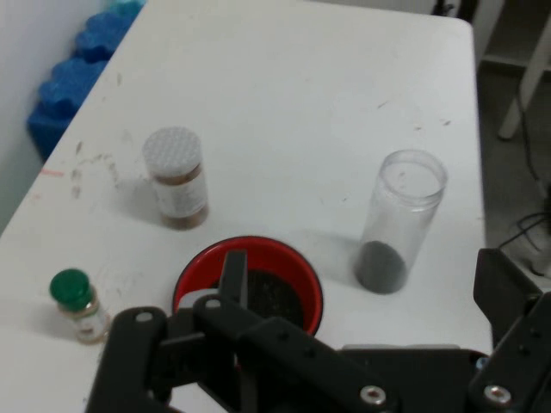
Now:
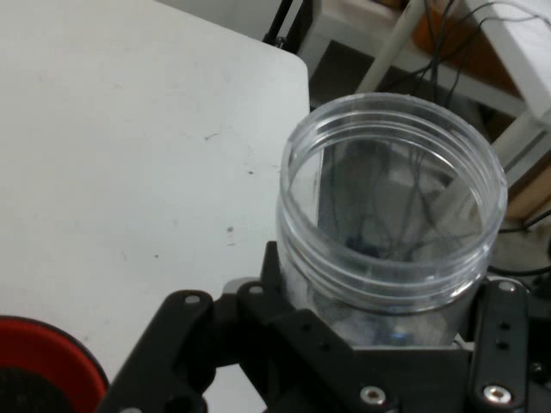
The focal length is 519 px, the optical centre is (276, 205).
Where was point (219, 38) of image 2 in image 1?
[386, 21]
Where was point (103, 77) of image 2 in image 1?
[297, 75]
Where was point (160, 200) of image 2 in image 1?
[345, 159]
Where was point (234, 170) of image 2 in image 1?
[404, 129]
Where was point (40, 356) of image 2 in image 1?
[274, 260]
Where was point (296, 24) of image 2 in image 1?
out of view
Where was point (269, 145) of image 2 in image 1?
[435, 103]
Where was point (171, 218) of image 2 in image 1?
[355, 172]
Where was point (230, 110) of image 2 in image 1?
[398, 80]
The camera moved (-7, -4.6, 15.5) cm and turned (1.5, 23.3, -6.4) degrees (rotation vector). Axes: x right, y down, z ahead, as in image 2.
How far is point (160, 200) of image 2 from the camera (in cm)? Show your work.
In image 1: (345, 159)
Lens distortion: small
Corrected for the turn = (345, 159) rotated by (-1.5, -23.3, 6.4) degrees = (135, 168)
Disparity in y = 168 − 200 = -32 px
Pixels from centre = 168 − 205 = -37 px
Depth = (focal length × move down − pixels from centre × move ahead) / disparity = (519 × (-4.6) − (-37) × 15.5) / (-32) = (-2387.4 − (-573.5)) / (-32) = -1813.9 / (-32) = 56.7 cm
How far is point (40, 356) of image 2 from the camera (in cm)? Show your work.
In image 1: (274, 260)
Lens distortion: small
Corrected for the turn = (274, 260) rotated by (-1.5, -23.3, 6.4) degrees = (42, 266)
Disparity in y = 266 − 356 = -90 px
Pixels from centre = 266 − 205 = 61 px
Depth = (focal length × move down − pixels from centre × move ahead) / disparity = (519 × (-4.6) − 61 × 15.5) / (-90) = (-2387.4 − 945.5) / (-90) = -3332.9 / (-90) = 37.0 cm
